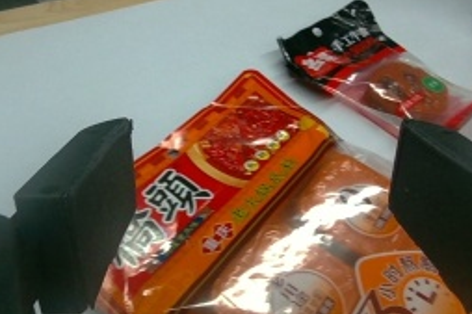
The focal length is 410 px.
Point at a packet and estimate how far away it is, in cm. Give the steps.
Position in the image: (342, 54)
Edge pixels: (312, 26), (459, 128)
Apparent size = sqrt((459 - 312)^2 + (128 - 26)^2) = 179 px
True size ≈ 14.6 cm
Depth = focal length * true size / apparent size = 410 * 14.6 / 179 = 33.4 cm
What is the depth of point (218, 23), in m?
0.37
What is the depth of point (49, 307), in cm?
7.7
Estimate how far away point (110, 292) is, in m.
0.19
